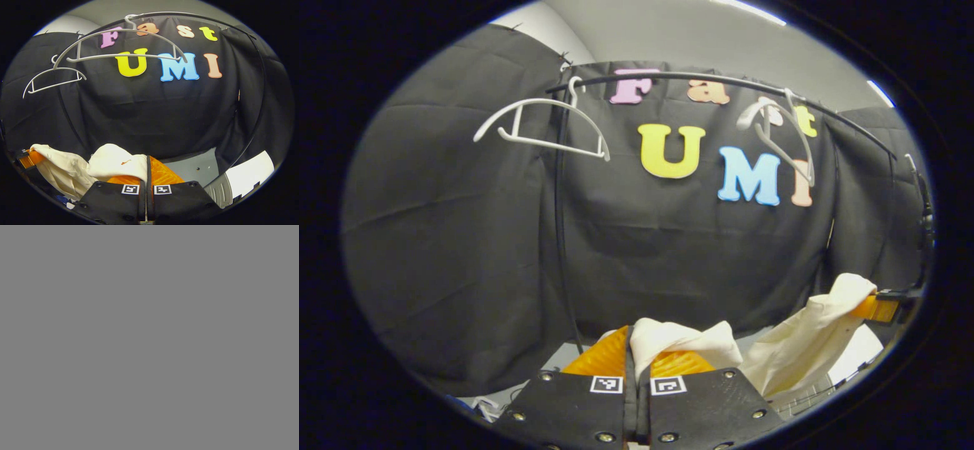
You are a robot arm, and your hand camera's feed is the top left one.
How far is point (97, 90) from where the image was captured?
0.853 meters

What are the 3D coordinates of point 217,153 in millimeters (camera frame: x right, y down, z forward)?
(1033, 694, 1121)

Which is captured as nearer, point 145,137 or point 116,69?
point 116,69

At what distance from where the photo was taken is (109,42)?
71.9 centimetres

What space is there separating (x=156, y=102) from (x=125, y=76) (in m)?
0.389

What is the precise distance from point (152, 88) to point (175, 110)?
1.022ft

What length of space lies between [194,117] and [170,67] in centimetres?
58.7

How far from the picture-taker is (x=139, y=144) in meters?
1.052

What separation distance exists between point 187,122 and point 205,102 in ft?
0.956

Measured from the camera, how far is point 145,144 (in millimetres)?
1055

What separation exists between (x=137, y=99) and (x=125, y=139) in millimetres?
501

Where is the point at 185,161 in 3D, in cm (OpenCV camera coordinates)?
(52.1, 77.1, 118.6)

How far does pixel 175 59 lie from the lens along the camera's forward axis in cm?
26.4

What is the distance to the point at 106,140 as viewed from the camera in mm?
1024

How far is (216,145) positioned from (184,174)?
0.718 meters

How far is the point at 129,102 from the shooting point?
88.7cm

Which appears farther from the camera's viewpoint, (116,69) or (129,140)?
(129,140)

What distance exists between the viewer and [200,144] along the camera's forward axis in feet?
3.709

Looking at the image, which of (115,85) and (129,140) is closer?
(115,85)

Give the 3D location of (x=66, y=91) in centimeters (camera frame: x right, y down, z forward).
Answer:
(-82.4, -24.0, 71.4)

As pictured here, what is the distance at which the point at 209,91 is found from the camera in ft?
2.640
